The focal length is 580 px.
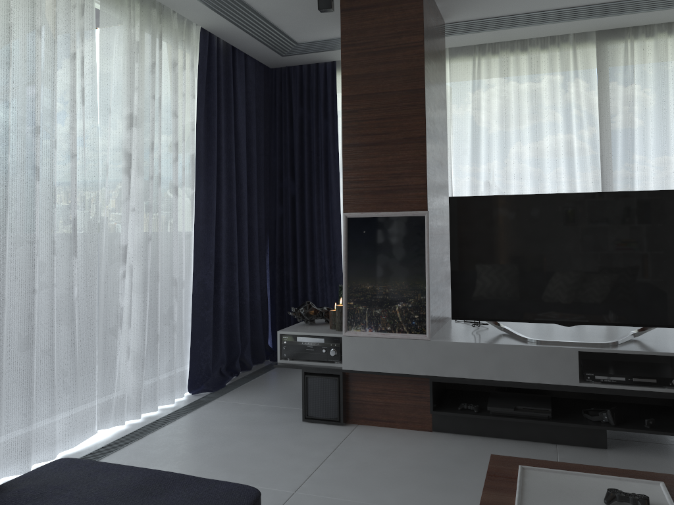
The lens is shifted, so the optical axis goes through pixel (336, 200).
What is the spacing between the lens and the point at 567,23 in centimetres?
412

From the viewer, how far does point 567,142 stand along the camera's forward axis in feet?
14.4

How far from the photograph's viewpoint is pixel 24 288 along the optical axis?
269cm

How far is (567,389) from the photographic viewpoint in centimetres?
290

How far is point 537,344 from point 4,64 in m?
2.90

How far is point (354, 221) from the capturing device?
336 centimetres

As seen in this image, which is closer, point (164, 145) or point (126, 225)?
point (126, 225)

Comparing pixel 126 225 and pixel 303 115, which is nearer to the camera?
pixel 126 225

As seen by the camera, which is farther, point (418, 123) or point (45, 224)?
point (418, 123)

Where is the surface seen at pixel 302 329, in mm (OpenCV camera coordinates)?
(-212, 788, 3564)

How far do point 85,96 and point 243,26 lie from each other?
1377mm

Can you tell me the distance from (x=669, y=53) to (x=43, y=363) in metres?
4.48

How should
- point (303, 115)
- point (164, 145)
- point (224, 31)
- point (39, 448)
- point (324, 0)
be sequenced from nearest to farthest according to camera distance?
point (39, 448), point (324, 0), point (164, 145), point (224, 31), point (303, 115)

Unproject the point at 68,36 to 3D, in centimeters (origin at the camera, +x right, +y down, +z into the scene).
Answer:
(-138, -84, 297)

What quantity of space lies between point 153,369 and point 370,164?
183 cm

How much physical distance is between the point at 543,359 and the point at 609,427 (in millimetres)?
427

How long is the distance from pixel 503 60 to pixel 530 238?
1.92m

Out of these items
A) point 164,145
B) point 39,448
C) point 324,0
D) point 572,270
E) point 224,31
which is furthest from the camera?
point 224,31

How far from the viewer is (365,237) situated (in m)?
3.33

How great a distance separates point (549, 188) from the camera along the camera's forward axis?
448 centimetres

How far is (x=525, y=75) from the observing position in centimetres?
458

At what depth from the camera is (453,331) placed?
3.43 m

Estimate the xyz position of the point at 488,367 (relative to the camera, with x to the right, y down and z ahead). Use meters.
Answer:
(0.79, 0.87, 3.03)
